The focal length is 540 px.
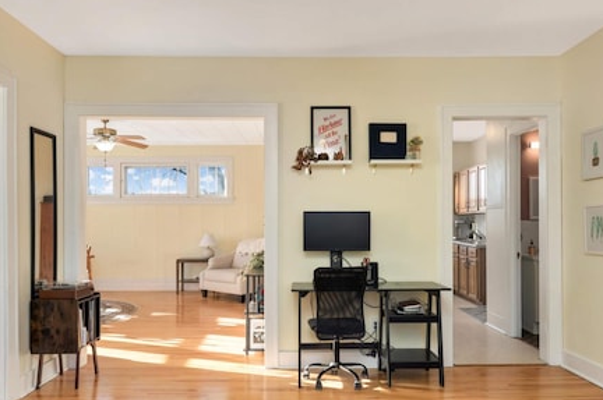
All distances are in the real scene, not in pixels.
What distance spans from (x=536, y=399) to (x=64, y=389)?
3.51m

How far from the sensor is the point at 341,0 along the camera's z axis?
12.0 feet

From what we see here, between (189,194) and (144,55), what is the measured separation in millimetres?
5276

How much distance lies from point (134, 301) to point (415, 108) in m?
5.62

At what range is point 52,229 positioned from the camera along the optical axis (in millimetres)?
4467

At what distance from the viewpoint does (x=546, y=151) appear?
4.73 meters

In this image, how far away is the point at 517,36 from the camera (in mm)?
4295

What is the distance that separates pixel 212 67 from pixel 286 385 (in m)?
2.75

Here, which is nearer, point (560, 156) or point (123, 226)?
point (560, 156)

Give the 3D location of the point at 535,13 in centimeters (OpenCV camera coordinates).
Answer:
(164, -131, 385)

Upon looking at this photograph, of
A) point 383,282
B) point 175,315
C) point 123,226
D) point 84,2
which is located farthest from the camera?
point 123,226

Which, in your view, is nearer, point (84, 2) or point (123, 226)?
point (84, 2)

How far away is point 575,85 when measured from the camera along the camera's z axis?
4.50 meters

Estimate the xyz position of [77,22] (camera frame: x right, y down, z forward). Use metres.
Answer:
(-1.63, -1.29, 4.04)

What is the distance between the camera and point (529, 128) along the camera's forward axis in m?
5.81

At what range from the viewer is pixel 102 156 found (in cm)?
980

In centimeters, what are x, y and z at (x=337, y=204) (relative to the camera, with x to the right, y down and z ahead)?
(31, 4, 469)

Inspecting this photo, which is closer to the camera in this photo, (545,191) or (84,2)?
(84,2)

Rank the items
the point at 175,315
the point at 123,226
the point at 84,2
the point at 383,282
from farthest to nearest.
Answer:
1. the point at 123,226
2. the point at 175,315
3. the point at 383,282
4. the point at 84,2

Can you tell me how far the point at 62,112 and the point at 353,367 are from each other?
10.9ft

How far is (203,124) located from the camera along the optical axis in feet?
26.5

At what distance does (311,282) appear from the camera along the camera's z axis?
4.62 metres

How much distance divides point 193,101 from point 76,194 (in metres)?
1.30
